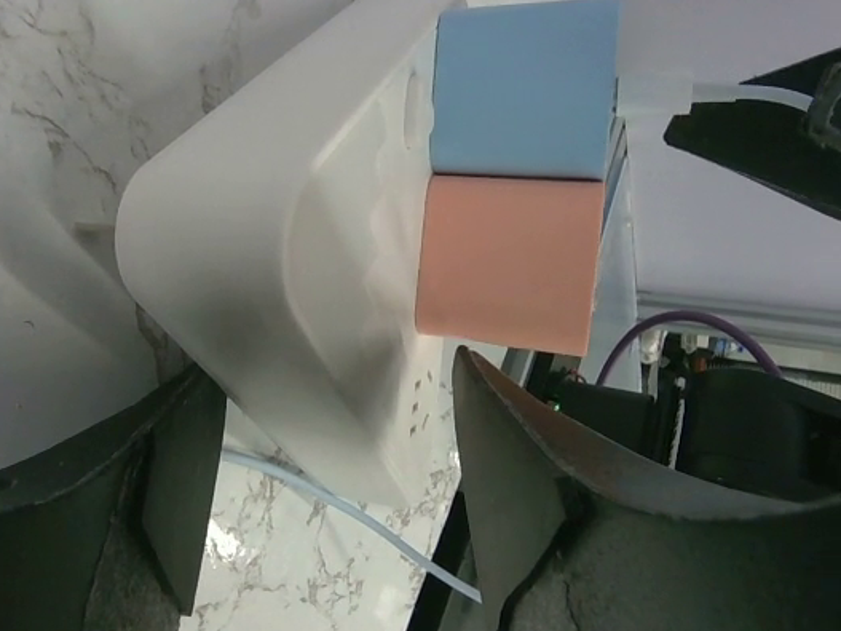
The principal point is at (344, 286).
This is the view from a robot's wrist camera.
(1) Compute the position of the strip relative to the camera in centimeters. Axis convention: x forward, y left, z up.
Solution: (8.9, 1.0, 0.3)
